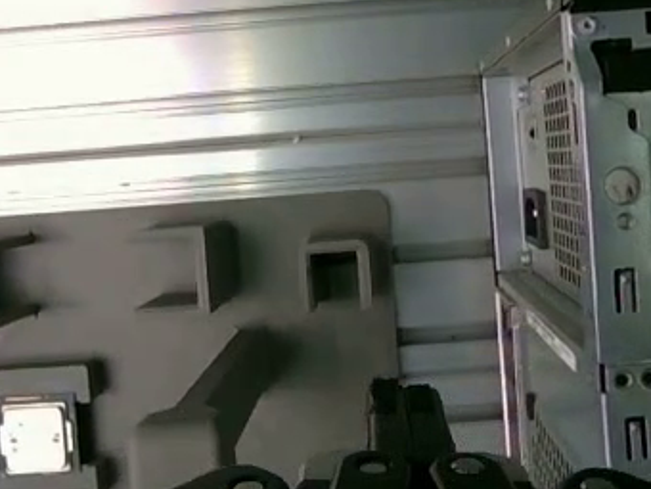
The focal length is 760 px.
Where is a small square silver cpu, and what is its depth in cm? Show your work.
Location: (37, 428)
Edge pixels: (36, 399), (36, 474)
Size in pixels = 474 - 399 = 75 px
Actual size ~ 3.5 cm
Depth = focal length * actual size / size in pixels = 760 * 3.5 / 75 = 35.5 cm
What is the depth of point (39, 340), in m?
0.363
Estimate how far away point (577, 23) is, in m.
0.197
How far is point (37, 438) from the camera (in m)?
0.350
